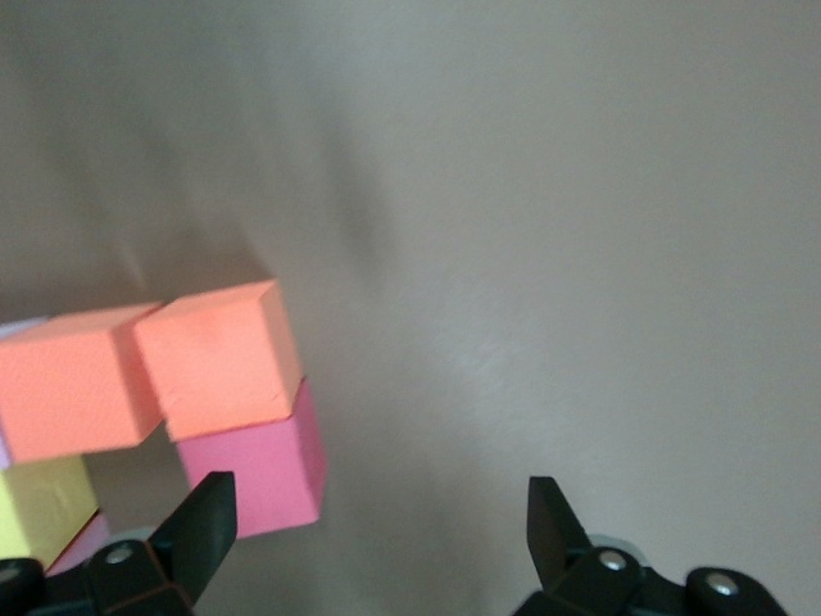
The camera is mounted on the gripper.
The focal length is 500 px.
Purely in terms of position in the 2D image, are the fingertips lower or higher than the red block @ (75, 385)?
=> In the 2D image, the fingertips appear lower than the red block @ (75, 385).
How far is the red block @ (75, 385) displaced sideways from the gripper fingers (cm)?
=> The left/right gap between the gripper fingers and the red block @ (75, 385) measures 14.9 centimetres to the left.
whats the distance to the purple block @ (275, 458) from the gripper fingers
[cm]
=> The distance from the fingertips to the purple block @ (275, 458) is 10.5 centimetres.
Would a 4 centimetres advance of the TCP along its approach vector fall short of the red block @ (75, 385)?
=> Yes.
